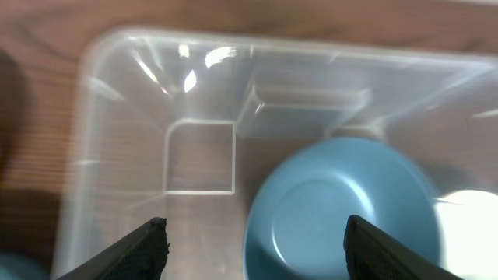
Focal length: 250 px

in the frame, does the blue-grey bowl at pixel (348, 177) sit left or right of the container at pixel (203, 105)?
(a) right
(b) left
(a) right
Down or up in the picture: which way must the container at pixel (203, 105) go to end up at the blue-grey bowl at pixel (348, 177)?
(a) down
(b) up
(a) down
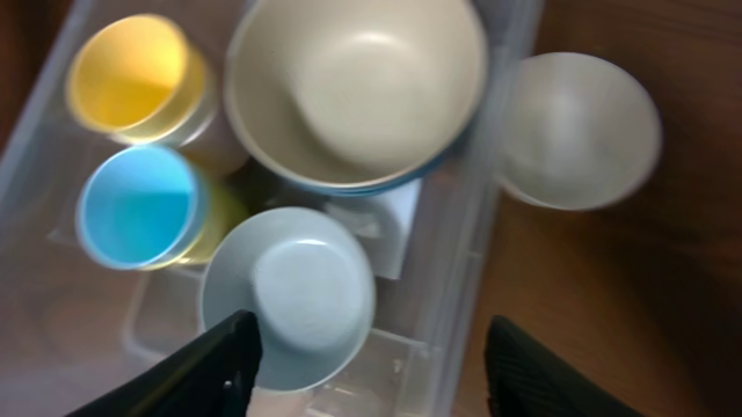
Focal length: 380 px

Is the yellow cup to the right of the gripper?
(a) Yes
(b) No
(b) No
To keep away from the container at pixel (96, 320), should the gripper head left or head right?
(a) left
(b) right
(b) right
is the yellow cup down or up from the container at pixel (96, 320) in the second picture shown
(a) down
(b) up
(b) up
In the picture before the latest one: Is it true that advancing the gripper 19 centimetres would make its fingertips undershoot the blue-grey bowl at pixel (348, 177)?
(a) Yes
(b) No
(b) No
